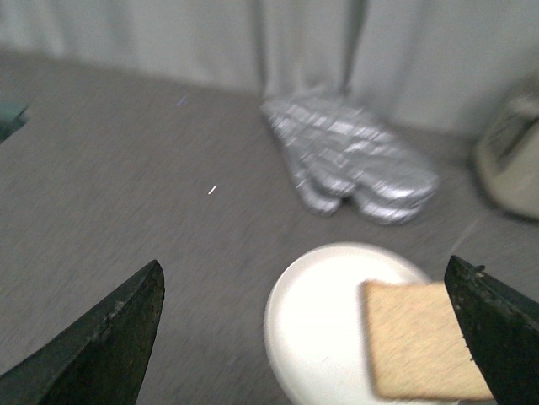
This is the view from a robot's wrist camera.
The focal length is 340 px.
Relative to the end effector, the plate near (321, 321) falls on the right.
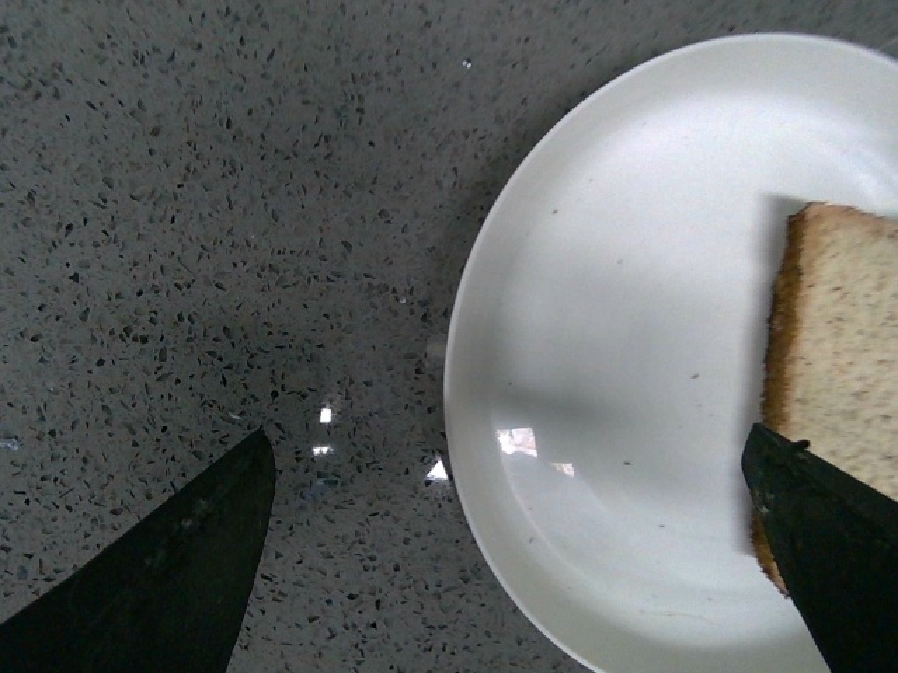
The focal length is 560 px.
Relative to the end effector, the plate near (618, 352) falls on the right.
